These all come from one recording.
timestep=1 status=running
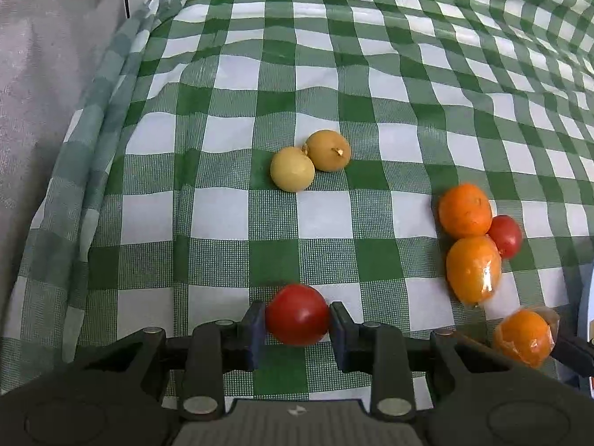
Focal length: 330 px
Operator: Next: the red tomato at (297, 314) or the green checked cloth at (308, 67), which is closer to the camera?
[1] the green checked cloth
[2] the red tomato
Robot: [2]
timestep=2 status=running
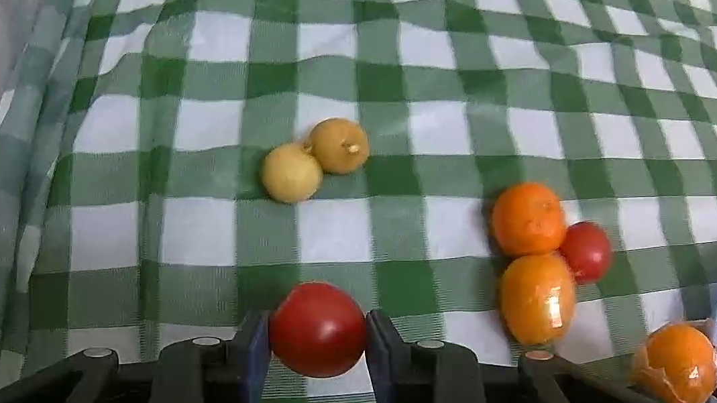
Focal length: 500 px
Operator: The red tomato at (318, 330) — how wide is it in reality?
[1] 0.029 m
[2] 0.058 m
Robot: [1]
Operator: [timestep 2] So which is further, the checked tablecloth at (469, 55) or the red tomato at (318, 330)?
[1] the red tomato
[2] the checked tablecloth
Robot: [2]
